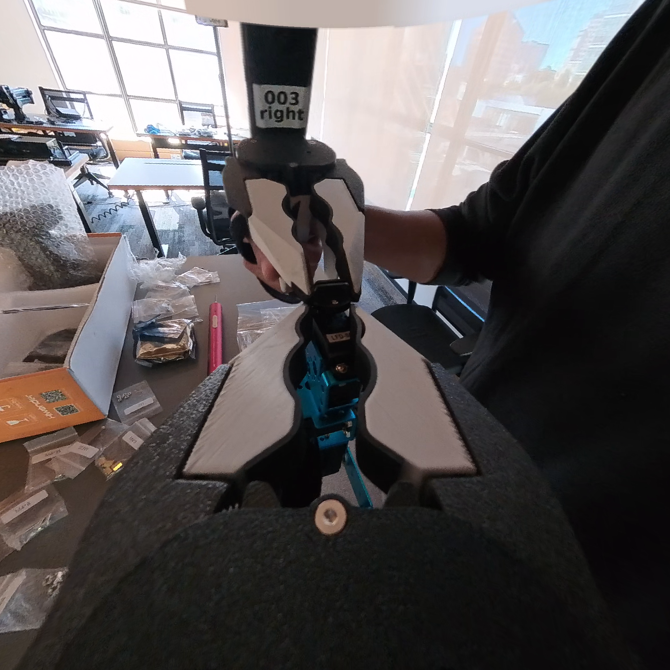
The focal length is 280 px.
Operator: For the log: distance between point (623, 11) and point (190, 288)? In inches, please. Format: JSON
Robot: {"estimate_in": 75.1}
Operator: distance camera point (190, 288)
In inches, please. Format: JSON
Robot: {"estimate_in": 21.1}
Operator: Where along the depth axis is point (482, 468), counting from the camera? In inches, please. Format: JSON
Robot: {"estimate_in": 2.5}
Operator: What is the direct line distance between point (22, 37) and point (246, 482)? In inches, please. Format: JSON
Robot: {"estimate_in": 269.2}
